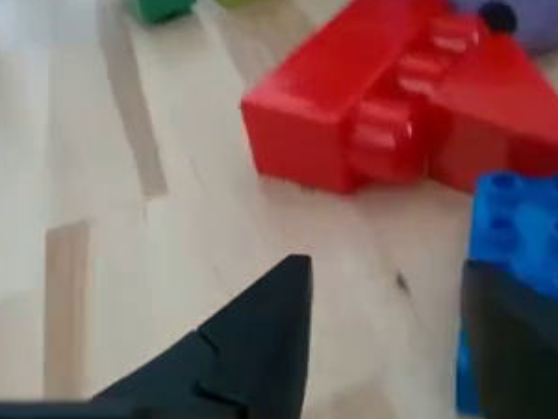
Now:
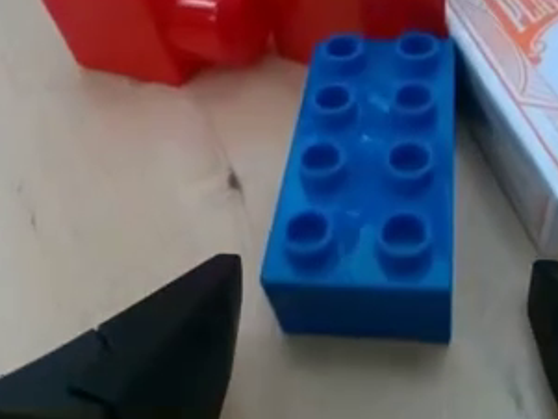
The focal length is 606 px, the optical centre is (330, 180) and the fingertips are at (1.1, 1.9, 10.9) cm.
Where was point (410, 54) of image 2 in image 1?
out of view
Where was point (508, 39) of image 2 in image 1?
out of view
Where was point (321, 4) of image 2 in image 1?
[473, 142]
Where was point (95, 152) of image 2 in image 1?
[278, 246]
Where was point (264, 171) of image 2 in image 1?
[426, 276]
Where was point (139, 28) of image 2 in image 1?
[325, 151]
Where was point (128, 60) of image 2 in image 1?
[307, 173]
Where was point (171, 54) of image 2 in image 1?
[346, 172]
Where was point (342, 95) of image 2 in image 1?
[508, 222]
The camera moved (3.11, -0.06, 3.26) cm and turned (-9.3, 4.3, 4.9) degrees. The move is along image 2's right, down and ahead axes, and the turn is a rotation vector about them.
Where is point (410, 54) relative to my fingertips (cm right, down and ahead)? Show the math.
In image 1: out of view, so can't triangulate
Depth: about 13.3 cm
Right of the camera = (x - centre x) * depth / focal length = (410 - 330) * 13.3 / 606 = 1.8 cm
Down from the camera = (y - centre y) * depth / focal length = (54 - 180) * 13.3 / 606 = -2.8 cm
Offset = (right, down, depth) - fingertips = (1.8, -2.8, 13.3) - (1.1, 1.9, 10.9) = (0.7, -4.7, 2.4) cm
Is that point where the fingertips would close? no
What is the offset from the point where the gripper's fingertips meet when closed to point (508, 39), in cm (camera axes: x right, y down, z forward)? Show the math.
In image 1: out of view, so can't triangulate
Depth: about 13.3 cm
Right of the camera = (x - centre x) * depth / focal length = (508 - 330) * 13.3 / 606 = 3.9 cm
Down from the camera = (y - centre y) * depth / focal length = (39 - 180) * 13.3 / 606 = -3.1 cm
Offset = (right, down, depth) - fingertips = (3.9, -3.1, 13.3) - (1.1, 1.9, 10.9) = (2.8, -5.0, 2.4) cm
Is that point where the fingertips would close? no
